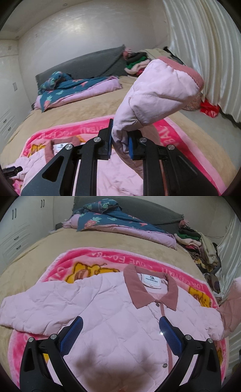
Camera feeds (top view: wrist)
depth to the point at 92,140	73 millimetres
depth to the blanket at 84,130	510 millimetres
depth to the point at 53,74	1277 millimetres
